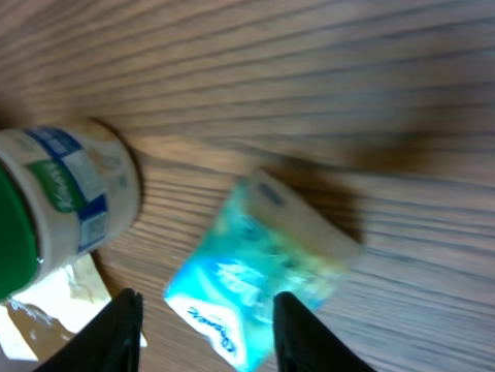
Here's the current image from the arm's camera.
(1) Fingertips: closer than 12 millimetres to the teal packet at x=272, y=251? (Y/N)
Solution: N.
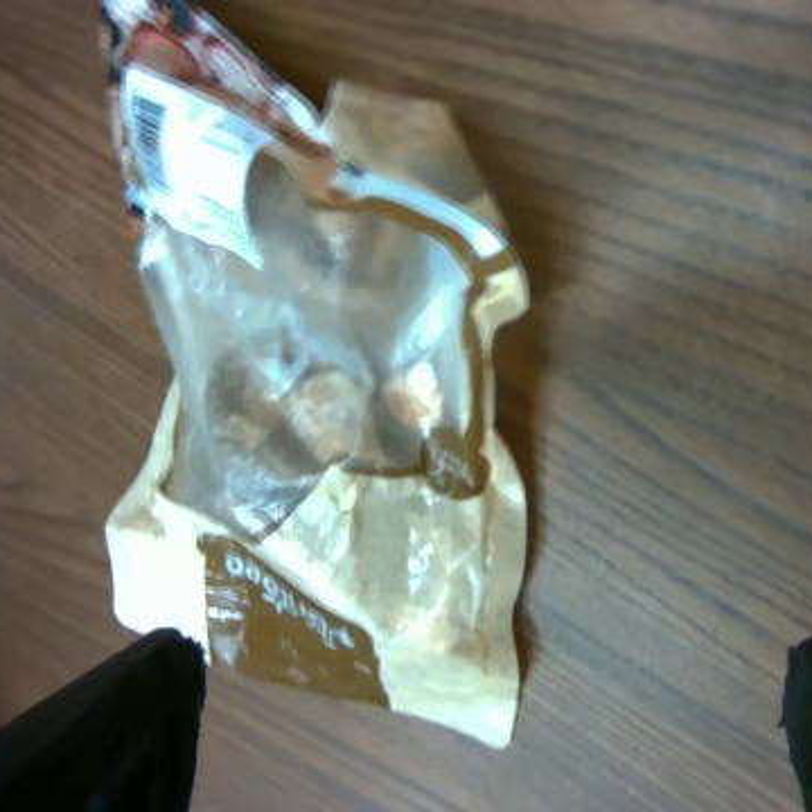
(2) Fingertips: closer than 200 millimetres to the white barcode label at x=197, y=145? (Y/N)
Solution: Y.
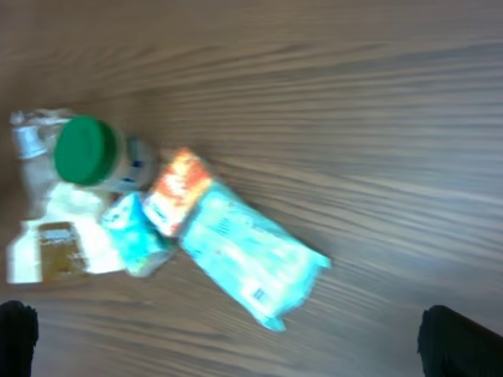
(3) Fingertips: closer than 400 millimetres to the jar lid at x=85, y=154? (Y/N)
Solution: Y.
